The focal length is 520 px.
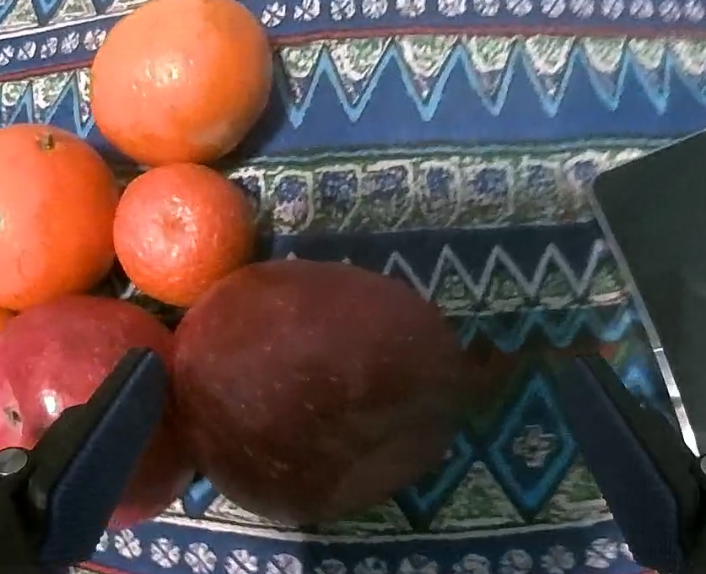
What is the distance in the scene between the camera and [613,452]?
0.286ft

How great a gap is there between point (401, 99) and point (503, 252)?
0.069 m

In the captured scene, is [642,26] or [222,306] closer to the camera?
[222,306]

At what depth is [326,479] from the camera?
0.110 m

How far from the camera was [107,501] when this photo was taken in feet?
0.283

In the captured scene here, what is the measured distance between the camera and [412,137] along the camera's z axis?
183 millimetres

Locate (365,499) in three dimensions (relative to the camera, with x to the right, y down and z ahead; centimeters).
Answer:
(0.3, 5.2, 11.9)

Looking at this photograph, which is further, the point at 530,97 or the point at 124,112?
the point at 530,97

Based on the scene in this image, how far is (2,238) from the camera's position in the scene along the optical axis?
0.132 meters

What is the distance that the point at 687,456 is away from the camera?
0.241ft

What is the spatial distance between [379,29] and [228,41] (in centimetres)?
7.1

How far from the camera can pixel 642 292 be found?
0.500ft

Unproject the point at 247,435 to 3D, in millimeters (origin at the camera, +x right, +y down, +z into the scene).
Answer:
(-22, 32, 107)

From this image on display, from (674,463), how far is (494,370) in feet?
0.302

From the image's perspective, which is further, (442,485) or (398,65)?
(398,65)

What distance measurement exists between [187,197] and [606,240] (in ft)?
0.457

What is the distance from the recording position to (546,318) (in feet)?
0.543

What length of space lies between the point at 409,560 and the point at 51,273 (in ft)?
0.469

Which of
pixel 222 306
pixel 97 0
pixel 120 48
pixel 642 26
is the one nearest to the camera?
pixel 222 306

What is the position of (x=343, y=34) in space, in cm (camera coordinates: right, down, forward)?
(-0.4, -9.9, 18.9)

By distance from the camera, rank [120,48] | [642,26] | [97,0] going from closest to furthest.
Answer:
[120,48] < [642,26] < [97,0]

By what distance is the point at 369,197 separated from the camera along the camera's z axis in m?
0.182

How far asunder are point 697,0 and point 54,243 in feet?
0.900
